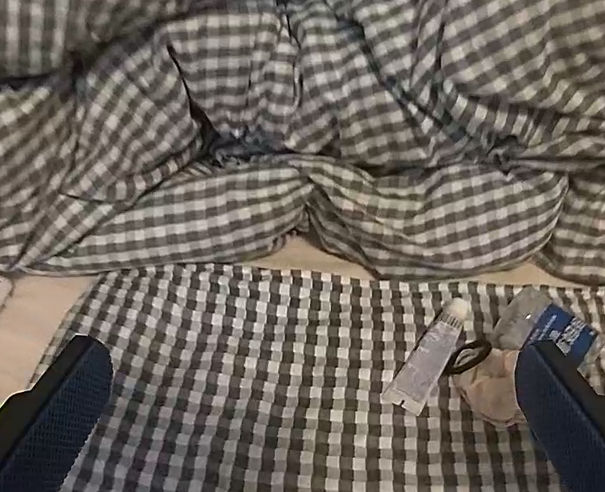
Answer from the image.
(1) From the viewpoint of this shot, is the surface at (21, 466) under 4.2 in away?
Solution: yes
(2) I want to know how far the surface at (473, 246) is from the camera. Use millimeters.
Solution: Close to 440 mm.
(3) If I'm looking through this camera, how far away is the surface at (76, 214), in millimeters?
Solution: Roughly 418 mm.
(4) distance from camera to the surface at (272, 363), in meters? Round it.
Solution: Somewhere near 0.40 m.
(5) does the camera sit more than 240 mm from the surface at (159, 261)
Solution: yes
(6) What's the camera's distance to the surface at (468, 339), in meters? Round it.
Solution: Roughly 0.41 m.
